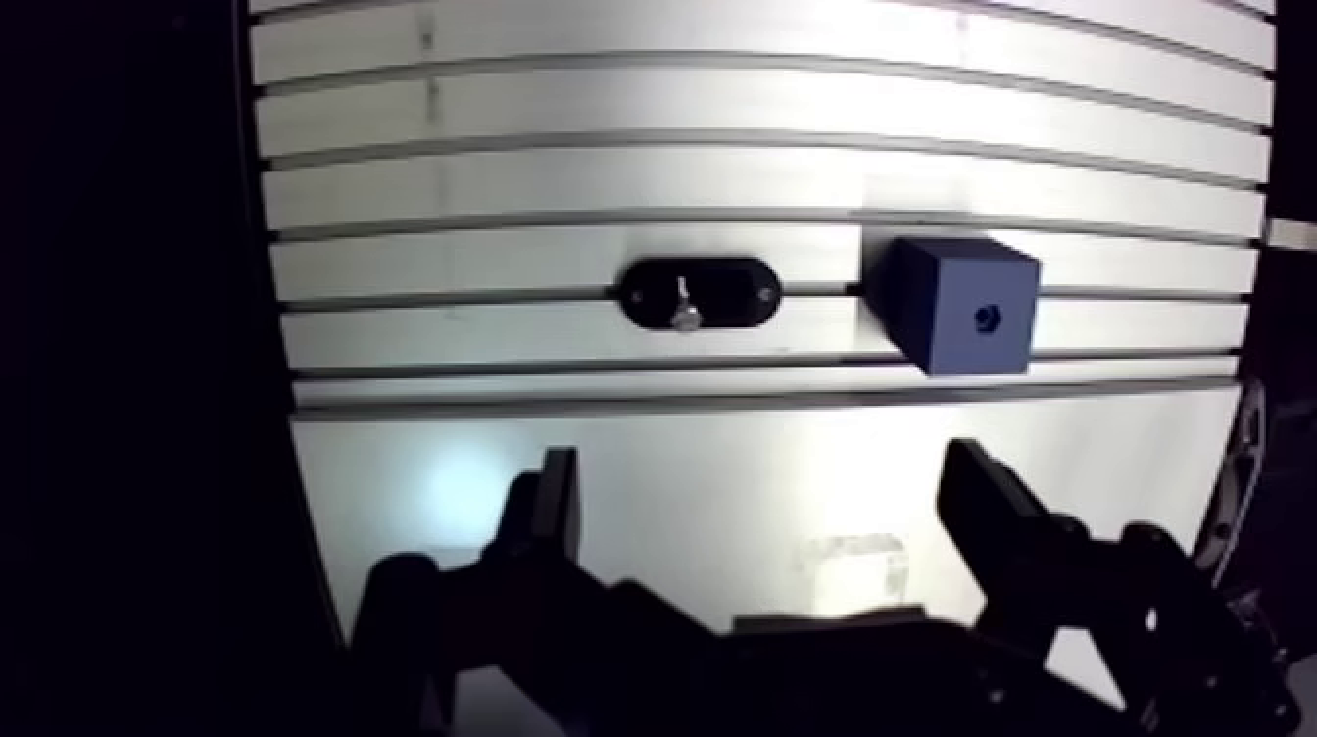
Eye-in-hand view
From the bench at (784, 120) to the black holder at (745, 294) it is 115 millimetres.
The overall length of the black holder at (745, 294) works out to 111 millimetres.
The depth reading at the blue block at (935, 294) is 422 millimetres.
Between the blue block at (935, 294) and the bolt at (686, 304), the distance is 151 millimetres.
